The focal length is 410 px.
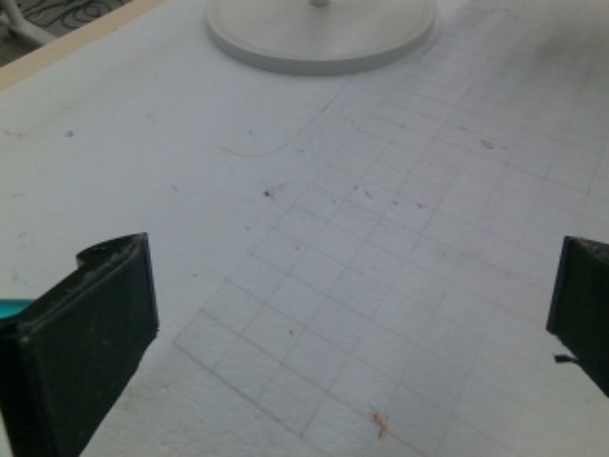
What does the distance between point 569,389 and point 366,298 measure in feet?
0.305

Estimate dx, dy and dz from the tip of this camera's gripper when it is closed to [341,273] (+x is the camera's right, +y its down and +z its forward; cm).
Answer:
(0.7, 1.6, 9.8)

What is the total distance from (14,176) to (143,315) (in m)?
0.241

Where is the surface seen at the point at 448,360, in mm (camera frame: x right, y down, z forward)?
(63, 58, 180)

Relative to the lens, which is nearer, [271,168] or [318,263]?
[318,263]

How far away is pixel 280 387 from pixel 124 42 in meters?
0.340

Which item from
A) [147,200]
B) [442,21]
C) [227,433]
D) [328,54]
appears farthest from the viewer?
[442,21]

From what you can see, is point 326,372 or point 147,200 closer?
point 326,372

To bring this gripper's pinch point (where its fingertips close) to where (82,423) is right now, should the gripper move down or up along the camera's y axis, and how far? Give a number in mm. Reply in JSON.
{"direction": "down", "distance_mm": 24}

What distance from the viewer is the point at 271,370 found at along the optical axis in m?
0.180

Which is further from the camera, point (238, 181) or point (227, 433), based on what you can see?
point (238, 181)

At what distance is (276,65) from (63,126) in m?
0.163

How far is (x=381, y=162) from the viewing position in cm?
26.1

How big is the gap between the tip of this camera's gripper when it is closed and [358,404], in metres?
0.088

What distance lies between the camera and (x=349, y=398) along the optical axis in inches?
6.73

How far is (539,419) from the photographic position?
0.537 feet

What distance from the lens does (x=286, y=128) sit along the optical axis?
11.21 inches

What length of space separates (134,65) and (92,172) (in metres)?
0.129

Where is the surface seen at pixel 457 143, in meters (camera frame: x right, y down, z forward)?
(0.101, -0.056, 0.271)

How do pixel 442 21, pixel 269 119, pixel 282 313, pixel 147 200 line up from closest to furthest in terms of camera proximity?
1. pixel 282 313
2. pixel 147 200
3. pixel 269 119
4. pixel 442 21

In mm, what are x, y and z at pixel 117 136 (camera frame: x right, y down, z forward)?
(-130, -64, 285)

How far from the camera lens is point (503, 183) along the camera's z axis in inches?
9.71

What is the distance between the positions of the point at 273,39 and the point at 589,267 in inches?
12.39

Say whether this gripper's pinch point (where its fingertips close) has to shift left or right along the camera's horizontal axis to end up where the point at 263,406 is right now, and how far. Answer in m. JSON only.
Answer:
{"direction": "left", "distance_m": 0.029}

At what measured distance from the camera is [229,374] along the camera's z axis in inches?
7.04

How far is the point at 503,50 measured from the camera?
13.56 inches

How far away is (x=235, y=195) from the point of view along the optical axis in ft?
0.808
